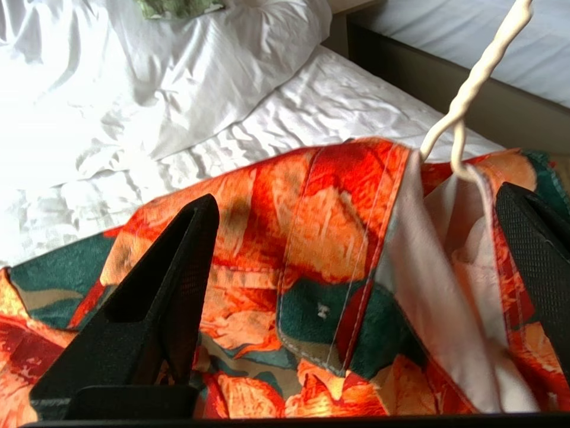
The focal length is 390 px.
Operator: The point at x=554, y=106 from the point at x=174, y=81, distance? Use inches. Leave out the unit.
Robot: 44
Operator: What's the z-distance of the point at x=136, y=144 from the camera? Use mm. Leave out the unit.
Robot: 772
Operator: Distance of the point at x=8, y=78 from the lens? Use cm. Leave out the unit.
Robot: 72
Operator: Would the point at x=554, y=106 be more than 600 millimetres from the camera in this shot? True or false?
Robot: true
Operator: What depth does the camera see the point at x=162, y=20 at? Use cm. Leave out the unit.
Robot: 73
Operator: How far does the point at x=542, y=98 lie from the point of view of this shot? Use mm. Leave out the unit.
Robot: 1147
